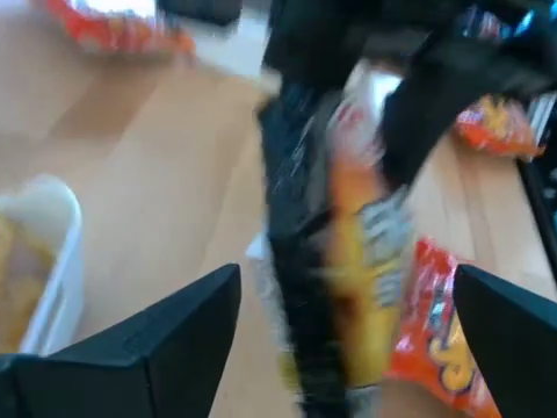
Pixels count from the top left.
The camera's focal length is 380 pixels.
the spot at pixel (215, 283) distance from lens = 0.092 m
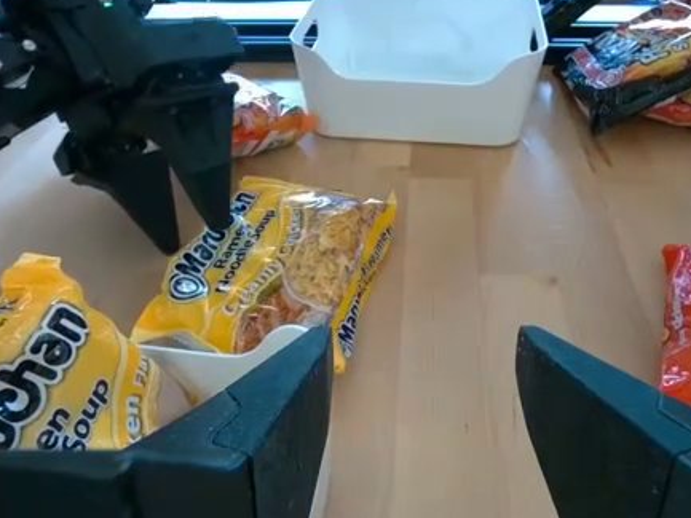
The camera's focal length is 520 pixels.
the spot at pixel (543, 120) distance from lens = 0.444 m
